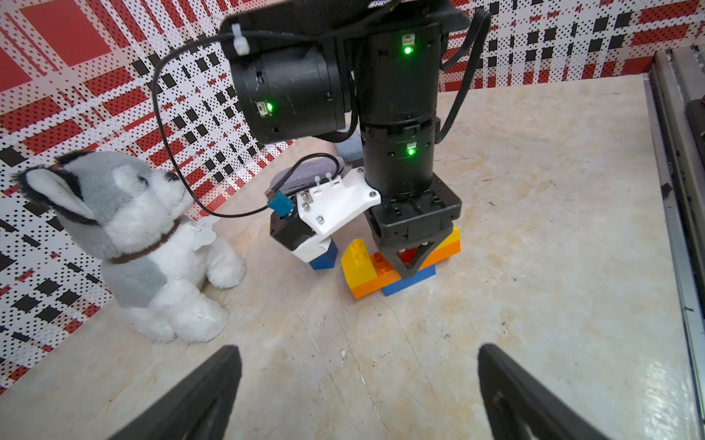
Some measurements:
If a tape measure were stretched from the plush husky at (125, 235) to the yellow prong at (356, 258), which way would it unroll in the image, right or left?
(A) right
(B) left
A
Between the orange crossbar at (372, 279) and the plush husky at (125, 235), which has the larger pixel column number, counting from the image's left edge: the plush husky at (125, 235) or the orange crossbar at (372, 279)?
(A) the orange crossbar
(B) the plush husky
A
